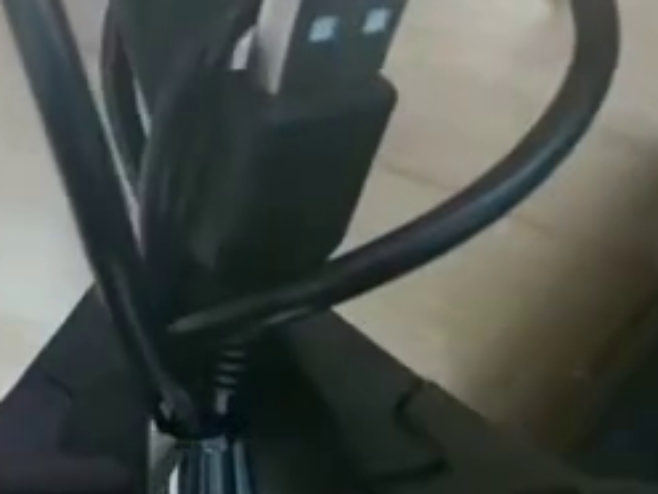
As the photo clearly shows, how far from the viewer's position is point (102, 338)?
0.252 ft

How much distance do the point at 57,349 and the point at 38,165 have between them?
4.7cm

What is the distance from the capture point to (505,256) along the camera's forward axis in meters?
0.150

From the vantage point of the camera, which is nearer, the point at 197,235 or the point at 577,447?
the point at 197,235

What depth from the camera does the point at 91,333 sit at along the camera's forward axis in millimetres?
78

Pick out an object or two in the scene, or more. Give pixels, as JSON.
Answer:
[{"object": "coiled black USB cord", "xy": [250, 110]}]

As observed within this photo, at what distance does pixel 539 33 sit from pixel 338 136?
0.062m

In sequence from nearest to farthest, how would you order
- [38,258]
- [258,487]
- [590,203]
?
[258,487] → [38,258] → [590,203]

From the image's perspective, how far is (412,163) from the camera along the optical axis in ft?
0.435

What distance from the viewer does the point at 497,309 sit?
156 millimetres

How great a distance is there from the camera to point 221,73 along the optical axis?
7.5cm

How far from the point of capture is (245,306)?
83 millimetres

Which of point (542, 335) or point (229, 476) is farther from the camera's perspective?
point (542, 335)

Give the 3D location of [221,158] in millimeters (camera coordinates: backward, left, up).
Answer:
(-77, 10, 8)

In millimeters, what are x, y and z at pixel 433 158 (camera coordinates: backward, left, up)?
(-133, -15, 13)

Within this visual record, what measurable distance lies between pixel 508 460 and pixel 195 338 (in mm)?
30

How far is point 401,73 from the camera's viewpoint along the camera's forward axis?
12.5 cm

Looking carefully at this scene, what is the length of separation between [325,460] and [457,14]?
7.2cm
